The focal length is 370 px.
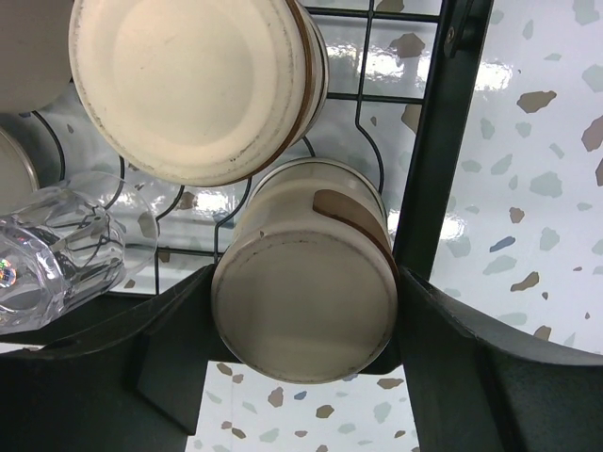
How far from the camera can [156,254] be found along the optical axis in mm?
242

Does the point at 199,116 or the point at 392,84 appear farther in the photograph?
the point at 392,84

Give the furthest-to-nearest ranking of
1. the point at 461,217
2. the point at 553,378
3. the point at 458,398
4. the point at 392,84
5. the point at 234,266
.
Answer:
the point at 461,217 > the point at 392,84 > the point at 234,266 > the point at 458,398 > the point at 553,378

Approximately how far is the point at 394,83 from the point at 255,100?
4.83 inches

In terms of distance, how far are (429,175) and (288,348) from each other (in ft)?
0.33

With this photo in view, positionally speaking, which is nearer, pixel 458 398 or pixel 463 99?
pixel 458 398

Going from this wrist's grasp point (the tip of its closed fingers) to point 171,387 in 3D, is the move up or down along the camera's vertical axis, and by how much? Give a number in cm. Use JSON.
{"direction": "down", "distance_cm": 2.3}

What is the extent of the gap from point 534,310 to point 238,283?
0.22 meters

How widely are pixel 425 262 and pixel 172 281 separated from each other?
0.551ft

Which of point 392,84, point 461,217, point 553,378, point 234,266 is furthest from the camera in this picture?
point 461,217

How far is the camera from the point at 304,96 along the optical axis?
0.340ft

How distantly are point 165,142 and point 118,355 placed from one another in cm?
6.0

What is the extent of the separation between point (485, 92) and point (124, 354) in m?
0.21

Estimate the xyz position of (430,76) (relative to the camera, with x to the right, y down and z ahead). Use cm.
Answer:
(5.7, -7.3, 17.3)

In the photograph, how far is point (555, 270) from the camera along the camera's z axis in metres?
0.23

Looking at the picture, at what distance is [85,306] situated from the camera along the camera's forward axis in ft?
0.70

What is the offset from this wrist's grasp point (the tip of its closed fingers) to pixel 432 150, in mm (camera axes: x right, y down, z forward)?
(58, -55, 20)

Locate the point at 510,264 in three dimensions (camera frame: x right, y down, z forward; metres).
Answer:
(0.128, 0.021, 0.234)

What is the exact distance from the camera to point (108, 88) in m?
0.10

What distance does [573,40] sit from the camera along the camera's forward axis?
0.19m

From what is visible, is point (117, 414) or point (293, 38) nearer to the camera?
point (117, 414)

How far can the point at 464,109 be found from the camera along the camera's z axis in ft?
0.46

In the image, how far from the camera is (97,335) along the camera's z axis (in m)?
0.08

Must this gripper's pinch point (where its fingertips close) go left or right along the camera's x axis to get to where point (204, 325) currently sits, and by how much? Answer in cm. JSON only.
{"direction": "left", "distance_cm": 3.4}

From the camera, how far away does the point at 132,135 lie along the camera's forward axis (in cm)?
10.5

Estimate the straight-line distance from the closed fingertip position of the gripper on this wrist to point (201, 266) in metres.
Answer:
0.12

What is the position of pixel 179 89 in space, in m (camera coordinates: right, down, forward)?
(-0.035, -0.038, 0.099)
